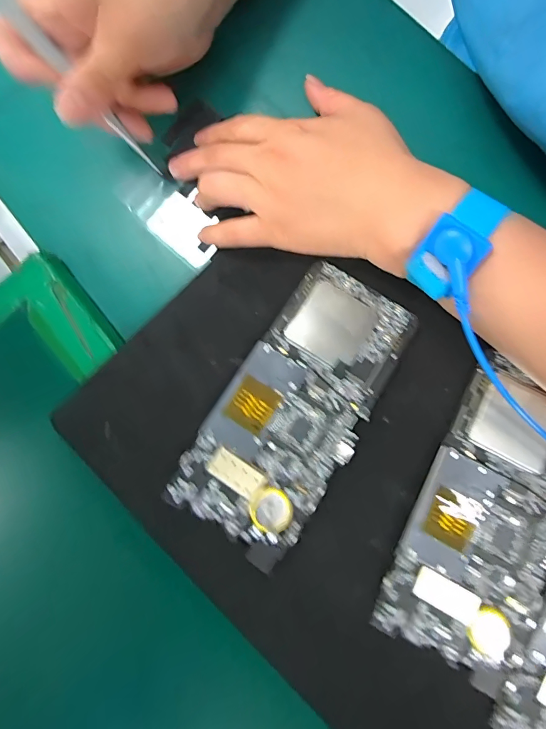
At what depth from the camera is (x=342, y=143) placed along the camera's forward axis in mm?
189

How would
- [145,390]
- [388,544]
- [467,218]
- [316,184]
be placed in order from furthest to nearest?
[145,390]
[388,544]
[316,184]
[467,218]

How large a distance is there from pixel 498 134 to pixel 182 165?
20.2 cm

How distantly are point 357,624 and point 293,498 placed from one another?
6.8cm

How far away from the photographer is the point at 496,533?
213 mm

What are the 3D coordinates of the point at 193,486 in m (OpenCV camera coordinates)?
(-0.039, 0.059, 0.238)

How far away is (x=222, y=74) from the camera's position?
255 mm

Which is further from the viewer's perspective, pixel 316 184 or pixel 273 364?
pixel 273 364

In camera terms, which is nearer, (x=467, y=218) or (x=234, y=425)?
(x=467, y=218)

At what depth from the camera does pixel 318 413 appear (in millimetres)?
230

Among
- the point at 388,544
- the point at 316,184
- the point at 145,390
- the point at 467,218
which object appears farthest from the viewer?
the point at 145,390

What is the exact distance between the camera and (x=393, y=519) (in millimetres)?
226

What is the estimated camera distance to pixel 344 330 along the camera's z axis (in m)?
0.23

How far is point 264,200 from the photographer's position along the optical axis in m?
0.21

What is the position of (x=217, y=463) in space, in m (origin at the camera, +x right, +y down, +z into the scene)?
(-0.027, 0.048, 0.236)

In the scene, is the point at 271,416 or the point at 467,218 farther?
the point at 271,416

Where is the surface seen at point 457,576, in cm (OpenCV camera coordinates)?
(9.6, 10.3, 21.5)

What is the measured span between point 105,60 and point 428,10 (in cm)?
120.0

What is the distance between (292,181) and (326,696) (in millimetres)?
254

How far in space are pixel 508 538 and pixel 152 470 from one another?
0.19 metres

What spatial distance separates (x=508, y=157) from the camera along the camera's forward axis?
0.658 ft

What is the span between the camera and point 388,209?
17.8cm

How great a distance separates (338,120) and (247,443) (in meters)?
0.19
